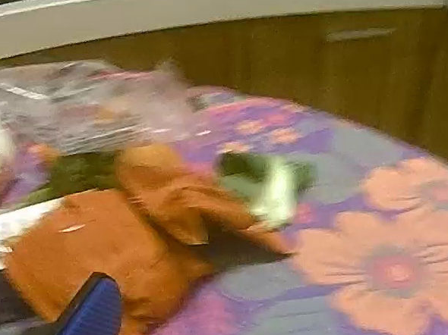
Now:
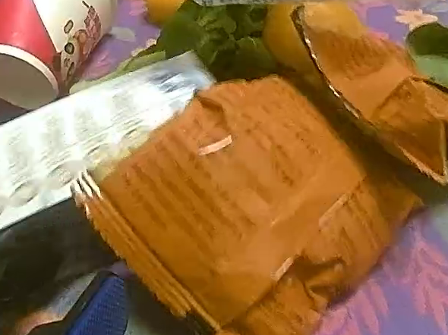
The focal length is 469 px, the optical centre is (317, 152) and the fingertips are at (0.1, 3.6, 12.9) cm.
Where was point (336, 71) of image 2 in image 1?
[140, 188]
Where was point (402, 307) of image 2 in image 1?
[196, 331]
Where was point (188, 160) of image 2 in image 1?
[54, 236]
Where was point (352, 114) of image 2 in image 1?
[147, 211]
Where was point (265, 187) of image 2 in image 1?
[99, 253]
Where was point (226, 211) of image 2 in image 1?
[74, 266]
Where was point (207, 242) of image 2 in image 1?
[65, 285]
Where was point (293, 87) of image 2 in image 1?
[114, 199]
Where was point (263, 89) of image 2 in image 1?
[100, 197]
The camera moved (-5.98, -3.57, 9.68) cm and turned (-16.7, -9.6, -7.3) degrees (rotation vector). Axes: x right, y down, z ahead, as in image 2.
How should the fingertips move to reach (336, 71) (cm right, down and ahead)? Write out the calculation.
Match in image 1: (140, 188)
Lens distortion: too large to triangulate
Depth ≈ 15.5 cm
Right of the camera = (x − centre x) × depth / focal length = (336 − 317) × 15.5 / 469 = 0.6 cm
Down from the camera = (y − centre y) × depth / focal length = (71 − 152) × 15.5 / 469 = -2.7 cm
Offset = (right, down, depth) − fingertips = (0.6, -2.7, 15.5) − (0.1, 3.6, 12.9) = (0.5, -6.3, 2.6) cm
Would the fingertips close on that exact spot? no
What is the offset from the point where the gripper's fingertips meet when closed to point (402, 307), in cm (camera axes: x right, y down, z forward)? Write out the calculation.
Match in image 1: (196, 331)
Lens distortion: too large to triangulate
Depth ≈ 15.3 cm
Right of the camera ≈ 2.9 cm
Down from the camera ≈ 5.3 cm
Offset = (right, down, depth) − fingertips = (2.9, 5.3, 15.3) − (0.1, 3.6, 12.9) = (2.8, 1.7, 2.4) cm
Would the fingertips close on that exact spot? no
